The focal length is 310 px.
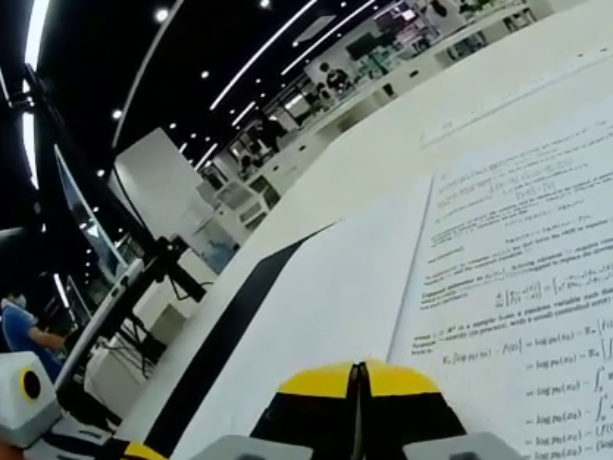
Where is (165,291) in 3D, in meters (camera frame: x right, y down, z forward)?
(-0.948, 0.401, 1.891)

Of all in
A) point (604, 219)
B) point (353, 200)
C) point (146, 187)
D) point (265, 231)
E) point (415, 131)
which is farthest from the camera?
point (146, 187)

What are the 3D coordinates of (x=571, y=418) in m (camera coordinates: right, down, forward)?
(0.069, 0.053, 0.049)

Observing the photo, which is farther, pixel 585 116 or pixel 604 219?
pixel 585 116

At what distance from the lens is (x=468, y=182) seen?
0.192 meters

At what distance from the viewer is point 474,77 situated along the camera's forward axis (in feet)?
1.538

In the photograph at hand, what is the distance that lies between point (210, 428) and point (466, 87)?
57.4 cm

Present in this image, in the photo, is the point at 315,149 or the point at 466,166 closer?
the point at 466,166

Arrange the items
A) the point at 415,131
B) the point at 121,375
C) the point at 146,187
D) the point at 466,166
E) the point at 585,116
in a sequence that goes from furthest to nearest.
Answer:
the point at 146,187 > the point at 121,375 > the point at 415,131 > the point at 466,166 > the point at 585,116

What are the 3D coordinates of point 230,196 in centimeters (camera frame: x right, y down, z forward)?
(-84.5, -36.7, 333.7)

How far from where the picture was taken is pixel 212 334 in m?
0.356

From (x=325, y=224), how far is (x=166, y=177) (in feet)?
15.262

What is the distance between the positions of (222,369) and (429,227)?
0.707 feet

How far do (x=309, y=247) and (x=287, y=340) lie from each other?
0.139 metres

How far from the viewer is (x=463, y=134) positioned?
11.40 inches

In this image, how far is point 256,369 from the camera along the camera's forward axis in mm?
211

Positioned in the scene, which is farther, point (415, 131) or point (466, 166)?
point (415, 131)

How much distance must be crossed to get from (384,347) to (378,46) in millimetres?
5565

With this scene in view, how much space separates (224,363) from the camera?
0.874 ft

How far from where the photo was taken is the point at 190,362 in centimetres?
34.3

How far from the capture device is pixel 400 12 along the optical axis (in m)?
3.845

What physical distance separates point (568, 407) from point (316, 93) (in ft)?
19.141

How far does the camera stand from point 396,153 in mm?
403
